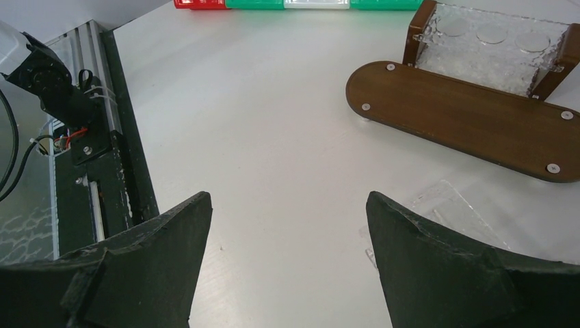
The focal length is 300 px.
gripper to the brown wooden tray at (502, 126): go left or go right? Tell me briefly.
=> Looks like right.
Depth reading at the brown wooden tray at (502, 126)? (Unit: mm) Answer in a sentence.
=> The depth is 355 millimeters.
